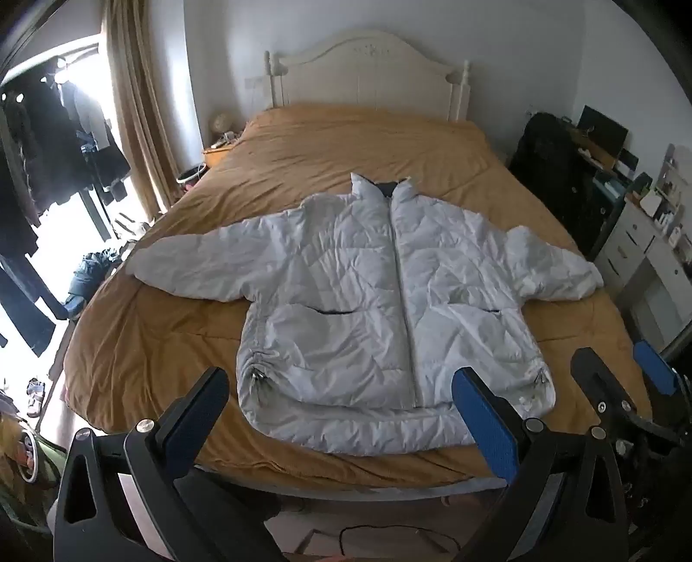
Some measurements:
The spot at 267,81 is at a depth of 146.4 centimetres.
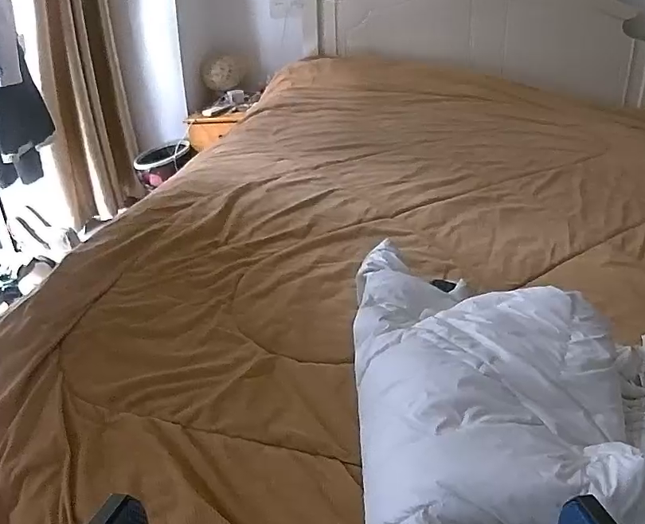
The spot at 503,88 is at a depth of 186.8 centimetres.
